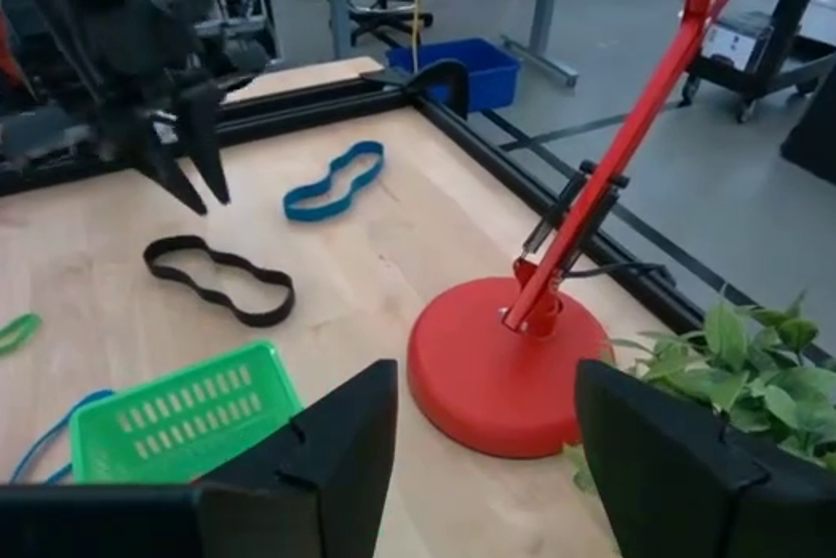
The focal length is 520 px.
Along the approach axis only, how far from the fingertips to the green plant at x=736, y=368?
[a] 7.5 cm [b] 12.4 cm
a
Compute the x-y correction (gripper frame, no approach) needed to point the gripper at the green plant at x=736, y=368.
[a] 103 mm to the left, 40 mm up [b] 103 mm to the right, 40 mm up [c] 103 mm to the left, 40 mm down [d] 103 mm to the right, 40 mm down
d
